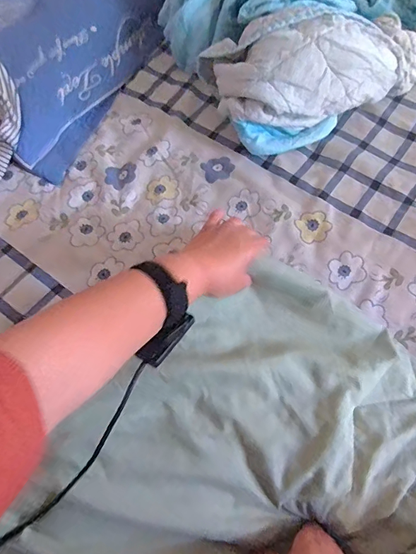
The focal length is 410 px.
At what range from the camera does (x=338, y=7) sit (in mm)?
651

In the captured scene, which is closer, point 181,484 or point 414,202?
point 181,484

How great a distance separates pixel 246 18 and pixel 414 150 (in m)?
0.364

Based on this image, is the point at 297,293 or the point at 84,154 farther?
the point at 84,154

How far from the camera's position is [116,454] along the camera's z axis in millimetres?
448

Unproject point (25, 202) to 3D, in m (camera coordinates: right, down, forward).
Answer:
(-0.302, -0.126, 0.716)

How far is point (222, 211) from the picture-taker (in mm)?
527

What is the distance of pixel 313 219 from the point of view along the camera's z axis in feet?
2.073

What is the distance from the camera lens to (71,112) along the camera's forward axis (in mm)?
754

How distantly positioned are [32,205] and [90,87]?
0.248 metres

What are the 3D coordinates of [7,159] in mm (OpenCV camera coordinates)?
(-339, -203, 732)

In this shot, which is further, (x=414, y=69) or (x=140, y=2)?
(x=140, y=2)

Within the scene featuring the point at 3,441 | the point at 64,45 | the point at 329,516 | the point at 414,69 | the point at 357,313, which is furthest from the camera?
the point at 64,45

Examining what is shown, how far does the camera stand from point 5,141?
0.725 metres

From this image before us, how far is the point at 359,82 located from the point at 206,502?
0.626 metres

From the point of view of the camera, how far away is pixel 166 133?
0.737 meters

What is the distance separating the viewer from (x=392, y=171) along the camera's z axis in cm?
64.1

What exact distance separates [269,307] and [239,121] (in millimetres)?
310

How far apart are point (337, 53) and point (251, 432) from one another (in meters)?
0.562

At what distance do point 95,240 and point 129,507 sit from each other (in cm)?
38.6

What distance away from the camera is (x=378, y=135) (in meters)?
0.676

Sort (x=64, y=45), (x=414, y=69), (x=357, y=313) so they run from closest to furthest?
(x=357, y=313)
(x=414, y=69)
(x=64, y=45)

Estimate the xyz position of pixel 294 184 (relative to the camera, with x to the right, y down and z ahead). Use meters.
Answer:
(0.146, -0.155, 0.664)
